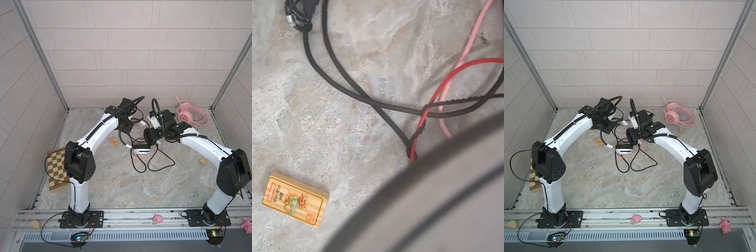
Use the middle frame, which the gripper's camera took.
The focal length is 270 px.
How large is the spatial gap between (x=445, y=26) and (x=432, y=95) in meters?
0.06

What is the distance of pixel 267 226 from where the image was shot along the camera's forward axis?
0.868 feet

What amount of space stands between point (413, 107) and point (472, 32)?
0.260 feet

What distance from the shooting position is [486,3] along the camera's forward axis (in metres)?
0.24

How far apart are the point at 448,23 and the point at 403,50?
45mm

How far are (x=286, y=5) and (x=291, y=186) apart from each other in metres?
0.16

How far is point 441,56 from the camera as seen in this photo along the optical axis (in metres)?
0.25

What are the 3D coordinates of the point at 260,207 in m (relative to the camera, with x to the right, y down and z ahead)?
(-0.120, 0.077, 0.263)

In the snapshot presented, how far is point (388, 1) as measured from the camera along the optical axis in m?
0.25

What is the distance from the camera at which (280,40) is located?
0.25 m

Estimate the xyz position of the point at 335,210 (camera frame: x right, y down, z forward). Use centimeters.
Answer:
(-4.3, 7.7, 26.2)

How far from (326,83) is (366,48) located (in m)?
0.05

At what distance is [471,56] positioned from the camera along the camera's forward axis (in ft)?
0.82

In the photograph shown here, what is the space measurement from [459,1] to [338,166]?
179mm

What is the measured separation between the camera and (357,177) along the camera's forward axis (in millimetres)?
260

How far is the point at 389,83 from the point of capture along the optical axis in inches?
9.99

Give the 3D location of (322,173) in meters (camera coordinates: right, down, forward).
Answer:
(-0.056, 0.044, 0.260)

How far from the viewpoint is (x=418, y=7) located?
9.78 inches
